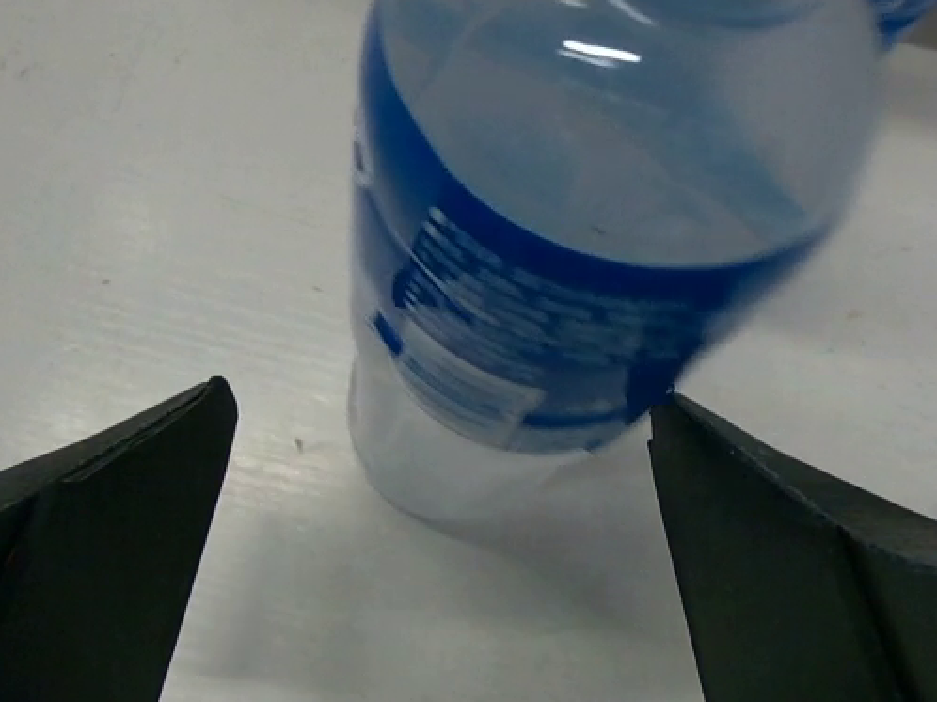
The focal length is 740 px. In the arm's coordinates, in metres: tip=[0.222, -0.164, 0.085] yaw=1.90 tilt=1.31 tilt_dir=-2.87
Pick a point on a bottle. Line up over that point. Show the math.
Bottle: at (618, 111)
Where the gripper would land: (438, 406)
Error right in the picture ≈ 0.002 m
Error up in the picture ≈ -0.002 m
Picture right, in the arm's axes = (cos(yaw), sin(yaw)) = (cos(1.90), sin(1.90)) = (-0.323, 0.946)
Picture up, in the arm's axes = (-sin(yaw), cos(yaw)) = (-0.946, -0.323)
Move = error right × picture right + error up × picture up = 0.002 × (-0.323, 0.946) + (-0.002) × (-0.946, -0.323) = (0.001, 0.003) m
New position = tip + move = (0.222, -0.164) + (0.001, 0.003) = (0.223, -0.161) m
Distance to move = √(0.001² + 0.003²) = 0.003 m
Lined up before the move (within 0.02 m)? 0.003 < 0.02, so yes
